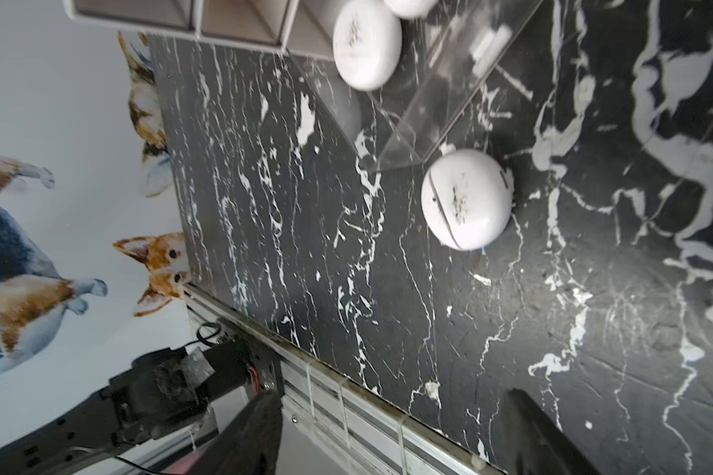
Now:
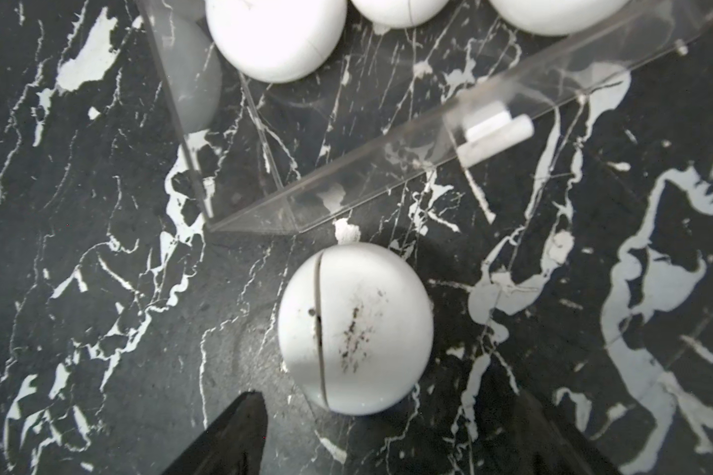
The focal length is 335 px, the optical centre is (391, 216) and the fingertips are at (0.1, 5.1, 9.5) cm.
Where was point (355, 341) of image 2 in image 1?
[459, 205]
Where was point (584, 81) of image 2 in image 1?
out of view
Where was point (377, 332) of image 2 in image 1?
[468, 195]
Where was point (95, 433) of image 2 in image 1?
[372, 305]
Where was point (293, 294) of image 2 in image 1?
[424, 195]
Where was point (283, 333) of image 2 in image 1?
[427, 219]
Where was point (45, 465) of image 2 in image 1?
[359, 326]
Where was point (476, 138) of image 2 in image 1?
[479, 57]
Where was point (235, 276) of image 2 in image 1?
[403, 202]
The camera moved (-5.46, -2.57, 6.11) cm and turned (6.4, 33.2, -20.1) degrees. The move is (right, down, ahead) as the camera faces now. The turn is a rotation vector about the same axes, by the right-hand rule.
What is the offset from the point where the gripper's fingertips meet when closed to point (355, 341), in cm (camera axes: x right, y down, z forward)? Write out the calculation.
Match in image 1: (459, 205)
Lens distortion: small, but non-square pixels can throw off triangulation
Estimated depth ~ 9.8 cm
Right of the camera ~ -1.0 cm
Down from the camera ~ 3.4 cm
Offset = (right, down, depth) - fingertips = (-1.0, 3.4, 9.8) - (0.1, 5.1, 9.5) = (-1.1, -1.7, 0.3) cm
Between the fingers? maybe
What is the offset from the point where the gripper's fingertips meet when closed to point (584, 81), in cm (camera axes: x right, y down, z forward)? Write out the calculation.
Match in image 1: out of view, so can't triangulate
Estimated depth ~ 10.4 cm
Right of the camera ~ 6.0 cm
Down from the camera ~ -3.9 cm
Offset = (right, down, depth) - fingertips = (6.0, -3.9, 10.4) - (0.1, 5.1, 9.5) = (5.9, -9.0, 0.9) cm
Between the fingers? no
